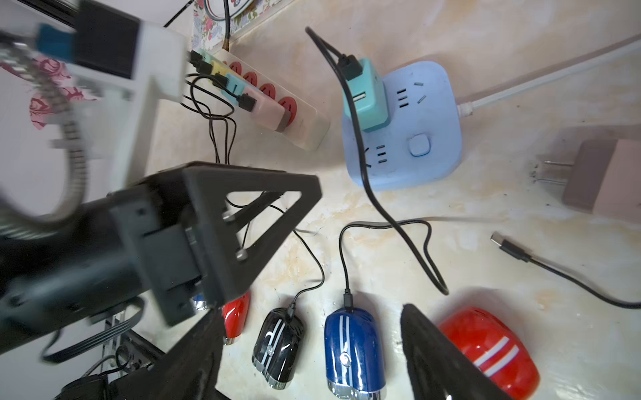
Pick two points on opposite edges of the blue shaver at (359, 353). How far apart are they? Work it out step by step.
Physical size ≈ 5.2 cm
Endpoints: (325, 355), (381, 352)
Size in the image = √((381 − 325)² + (355 − 352)²) = 56 px
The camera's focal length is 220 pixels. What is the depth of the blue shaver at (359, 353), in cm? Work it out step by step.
Distance from the camera = focal length × physical size / size in the image = 220 × 5.2 / 56 = 20.4 cm
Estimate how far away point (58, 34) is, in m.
0.105
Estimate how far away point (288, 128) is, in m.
0.274
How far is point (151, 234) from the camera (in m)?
0.100
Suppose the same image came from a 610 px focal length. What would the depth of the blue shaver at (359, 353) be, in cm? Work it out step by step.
Distance from the camera = focal length × physical size / size in the image = 610 × 5.2 / 56 = 56.6 cm
